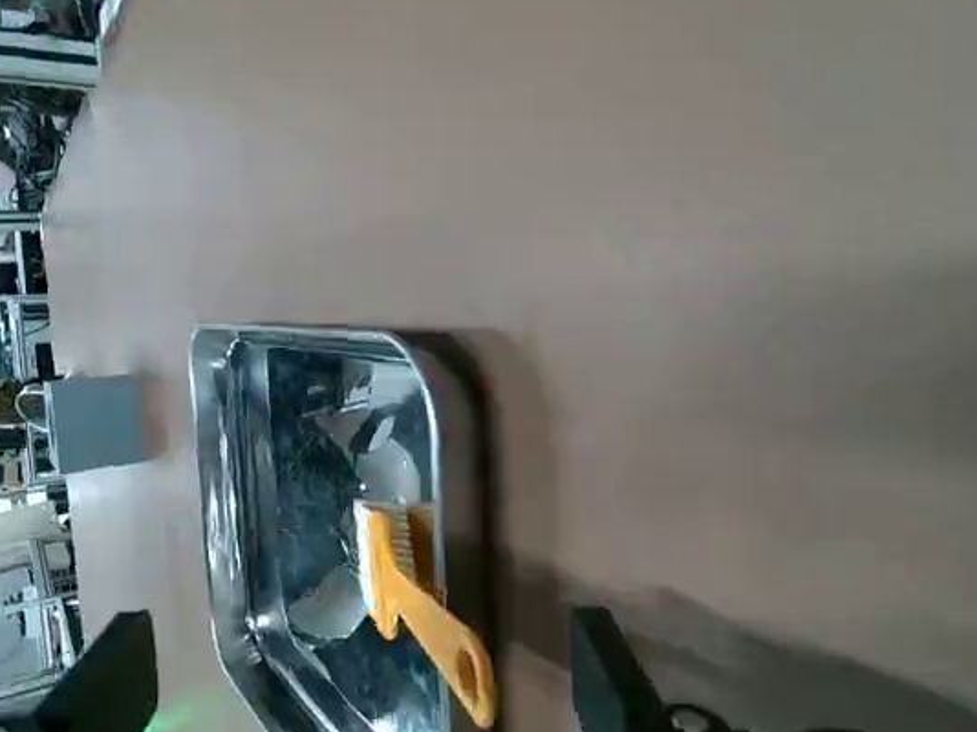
Tell me the gap between the fingertips and the brush at (x=410, y=602).
=> About 6.0 centimetres.
